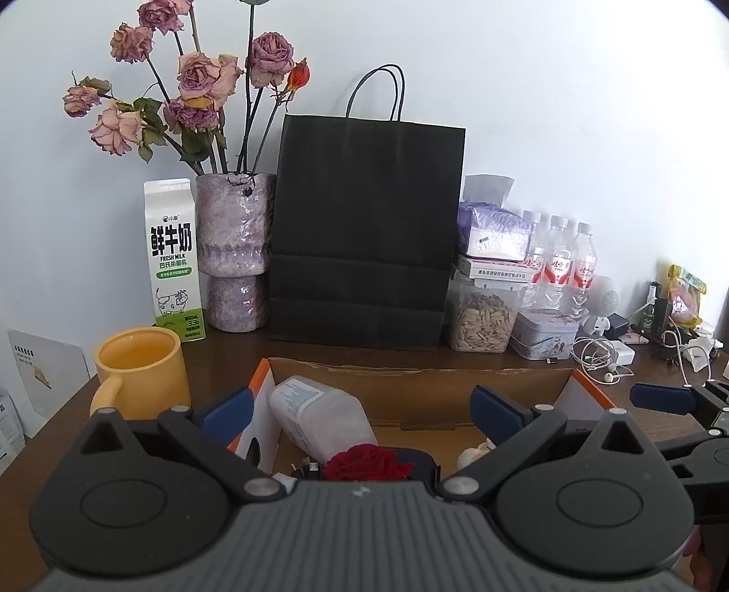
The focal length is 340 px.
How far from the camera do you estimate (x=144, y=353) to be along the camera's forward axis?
308 mm

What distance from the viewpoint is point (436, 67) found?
0.458 meters

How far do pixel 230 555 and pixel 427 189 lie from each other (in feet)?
1.460

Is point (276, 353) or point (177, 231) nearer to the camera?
point (177, 231)

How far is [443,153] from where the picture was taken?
40.8cm

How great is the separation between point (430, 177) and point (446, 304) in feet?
0.643

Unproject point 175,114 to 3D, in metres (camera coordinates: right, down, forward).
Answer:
(-0.220, -0.223, 0.313)

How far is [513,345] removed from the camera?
516 millimetres

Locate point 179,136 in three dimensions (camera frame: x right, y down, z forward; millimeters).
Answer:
(-281, -257, 423)

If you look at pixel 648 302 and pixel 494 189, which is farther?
pixel 648 302

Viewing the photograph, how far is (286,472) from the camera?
0.256 m

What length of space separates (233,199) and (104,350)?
25.5cm

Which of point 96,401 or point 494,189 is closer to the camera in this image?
point 96,401

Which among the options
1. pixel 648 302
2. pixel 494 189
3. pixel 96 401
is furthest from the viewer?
pixel 648 302

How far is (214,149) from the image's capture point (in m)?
0.422

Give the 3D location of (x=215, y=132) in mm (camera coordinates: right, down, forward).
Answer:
(-184, -215, 360)

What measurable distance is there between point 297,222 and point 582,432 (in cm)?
42.7

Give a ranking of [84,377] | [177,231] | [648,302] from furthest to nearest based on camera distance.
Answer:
[84,377] > [648,302] > [177,231]

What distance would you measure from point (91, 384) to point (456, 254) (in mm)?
518

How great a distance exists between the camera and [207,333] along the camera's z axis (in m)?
0.486

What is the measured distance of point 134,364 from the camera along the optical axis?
301mm

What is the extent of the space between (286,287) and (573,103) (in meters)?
0.616

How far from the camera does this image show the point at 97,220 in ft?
1.740
